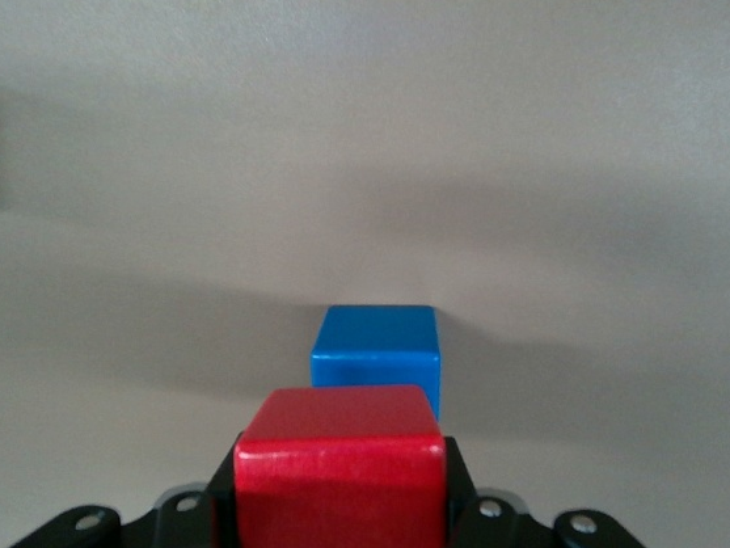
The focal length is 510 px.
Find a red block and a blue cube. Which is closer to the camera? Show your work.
Red block: pixel (336, 485), depth ≈ 12.1 cm
Blue cube: pixel (376, 353), depth ≈ 19.2 cm
Compare the depths: 12.1 < 19.2
Closer: red block
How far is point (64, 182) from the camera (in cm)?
22.0
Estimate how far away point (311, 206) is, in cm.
22.0
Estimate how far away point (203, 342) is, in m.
0.242
